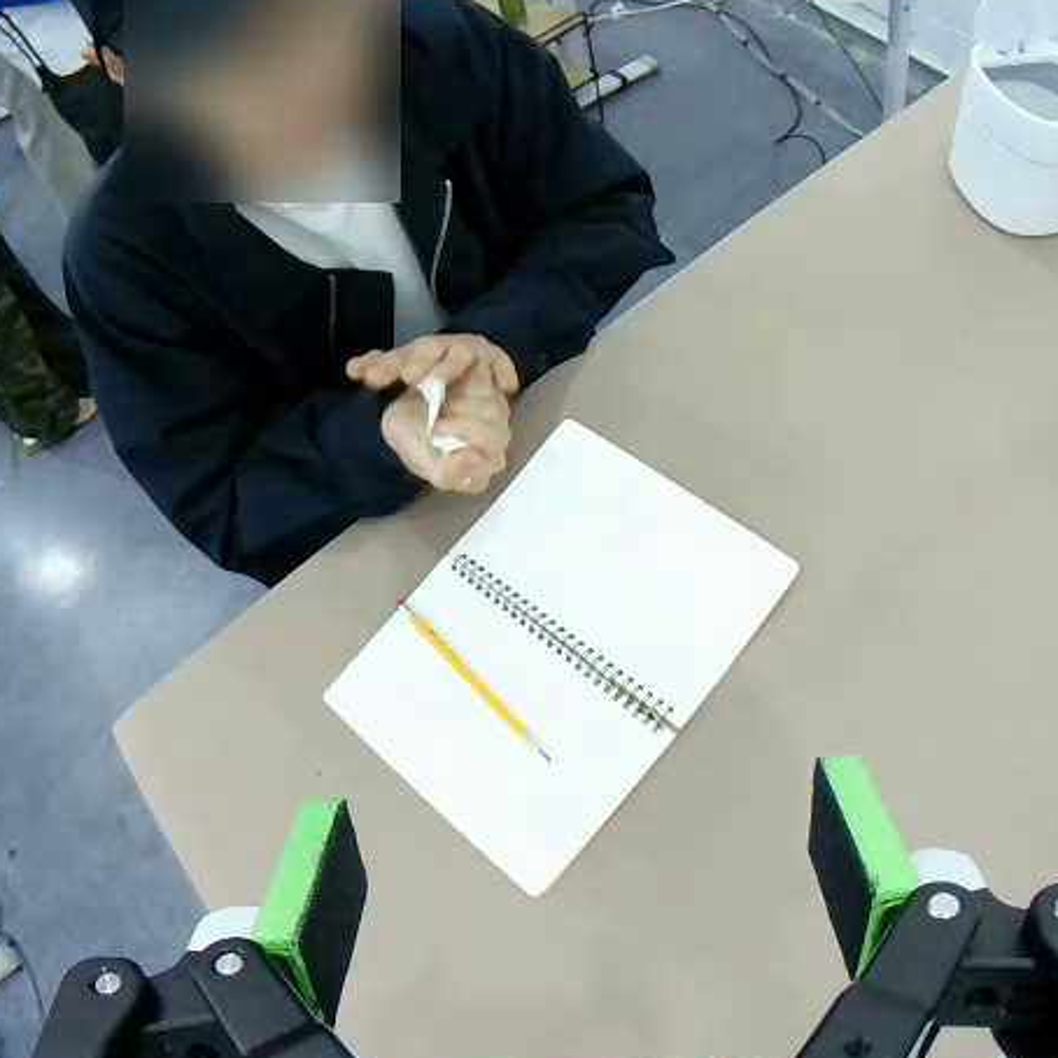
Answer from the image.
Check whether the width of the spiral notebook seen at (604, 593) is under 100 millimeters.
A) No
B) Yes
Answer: A
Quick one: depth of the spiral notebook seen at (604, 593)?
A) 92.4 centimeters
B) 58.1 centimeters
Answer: B
